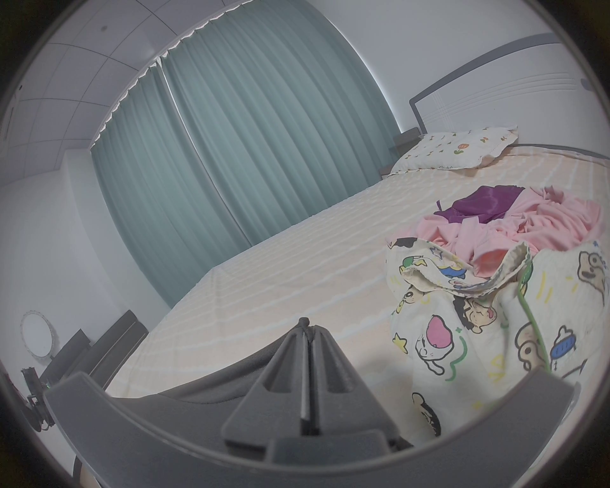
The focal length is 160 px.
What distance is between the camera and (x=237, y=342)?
11.53 inches

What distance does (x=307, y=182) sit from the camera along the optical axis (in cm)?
133.0

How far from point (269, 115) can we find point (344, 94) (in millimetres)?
657

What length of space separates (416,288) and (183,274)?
83.13 inches

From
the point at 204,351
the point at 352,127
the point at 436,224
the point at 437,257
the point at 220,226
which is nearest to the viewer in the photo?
the point at 437,257

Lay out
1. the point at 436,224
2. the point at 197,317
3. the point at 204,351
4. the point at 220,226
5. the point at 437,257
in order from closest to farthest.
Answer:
the point at 437,257, the point at 436,224, the point at 204,351, the point at 197,317, the point at 220,226

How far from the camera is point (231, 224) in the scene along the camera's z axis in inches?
55.95

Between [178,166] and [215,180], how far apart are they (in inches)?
16.27

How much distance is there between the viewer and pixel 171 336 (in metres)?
0.450

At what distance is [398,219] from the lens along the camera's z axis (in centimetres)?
42.1

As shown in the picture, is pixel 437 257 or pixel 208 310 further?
pixel 208 310

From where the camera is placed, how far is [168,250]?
1482 mm

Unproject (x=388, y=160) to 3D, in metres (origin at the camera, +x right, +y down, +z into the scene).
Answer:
(0.761, -0.767, 1.309)

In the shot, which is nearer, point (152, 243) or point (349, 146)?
point (349, 146)

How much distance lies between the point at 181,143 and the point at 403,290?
1.838 meters

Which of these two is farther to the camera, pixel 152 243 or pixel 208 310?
pixel 152 243

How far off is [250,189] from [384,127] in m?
1.317

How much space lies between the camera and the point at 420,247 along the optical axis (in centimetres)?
21.5

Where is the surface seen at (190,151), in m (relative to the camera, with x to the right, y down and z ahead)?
(-1.016, -0.824, 1.163)

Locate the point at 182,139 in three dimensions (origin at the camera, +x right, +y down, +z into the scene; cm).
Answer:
(-110.1, -94.1, 111.4)

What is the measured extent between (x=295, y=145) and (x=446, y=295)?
140.4 centimetres

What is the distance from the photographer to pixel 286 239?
2.799ft

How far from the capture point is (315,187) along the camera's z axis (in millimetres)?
1348
